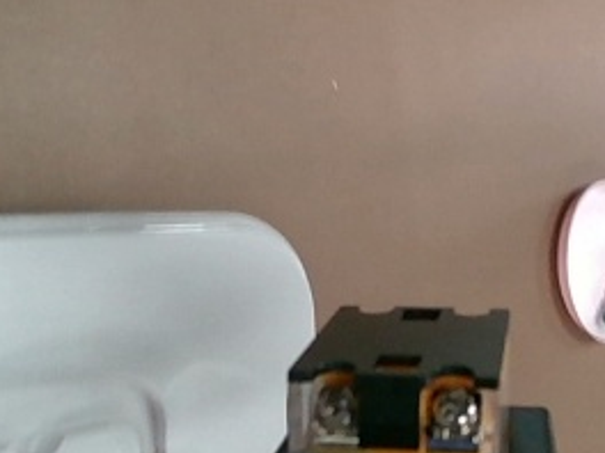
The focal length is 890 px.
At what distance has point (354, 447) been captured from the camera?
12.5 centimetres

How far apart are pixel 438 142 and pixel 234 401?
0.409 meters

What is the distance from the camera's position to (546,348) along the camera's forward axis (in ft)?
3.050

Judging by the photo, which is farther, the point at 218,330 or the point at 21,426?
the point at 218,330

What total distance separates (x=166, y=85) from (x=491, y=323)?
511mm

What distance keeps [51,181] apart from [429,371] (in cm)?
48.7

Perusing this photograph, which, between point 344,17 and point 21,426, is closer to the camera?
point 21,426

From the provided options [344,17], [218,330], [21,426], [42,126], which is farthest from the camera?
[344,17]

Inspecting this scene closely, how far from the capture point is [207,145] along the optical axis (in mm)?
650

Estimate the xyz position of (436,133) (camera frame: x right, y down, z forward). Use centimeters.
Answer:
(12.5, -8.6, 81.4)

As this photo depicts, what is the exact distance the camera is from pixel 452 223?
0.829 metres

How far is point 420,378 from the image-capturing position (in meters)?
0.121

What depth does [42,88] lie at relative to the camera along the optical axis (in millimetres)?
572

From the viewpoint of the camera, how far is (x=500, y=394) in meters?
0.125

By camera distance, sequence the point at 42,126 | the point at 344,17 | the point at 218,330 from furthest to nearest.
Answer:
the point at 344,17 > the point at 42,126 > the point at 218,330

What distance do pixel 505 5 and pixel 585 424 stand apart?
1.562 feet

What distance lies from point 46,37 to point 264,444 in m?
0.281

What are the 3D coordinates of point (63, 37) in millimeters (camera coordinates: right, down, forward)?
(-145, -119, 580)

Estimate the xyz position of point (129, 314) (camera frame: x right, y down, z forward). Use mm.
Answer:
(-78, 40, 444)

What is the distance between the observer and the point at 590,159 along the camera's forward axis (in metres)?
0.996

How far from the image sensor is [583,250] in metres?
0.966

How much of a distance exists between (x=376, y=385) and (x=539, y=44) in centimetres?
87.0
